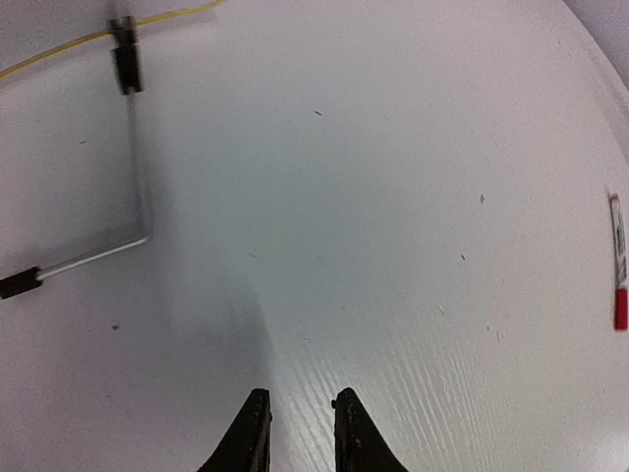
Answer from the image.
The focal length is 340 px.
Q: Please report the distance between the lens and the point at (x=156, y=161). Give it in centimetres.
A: About 16.7 cm
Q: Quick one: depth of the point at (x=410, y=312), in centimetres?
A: About 16.9 cm
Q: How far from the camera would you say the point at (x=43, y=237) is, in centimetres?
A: About 14.3 cm
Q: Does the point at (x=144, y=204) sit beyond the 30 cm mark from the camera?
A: No
